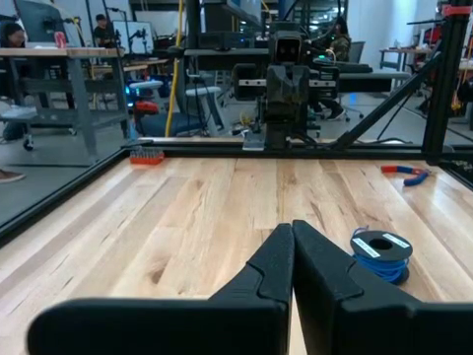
width of the small dark spool in scene:
0.07 m
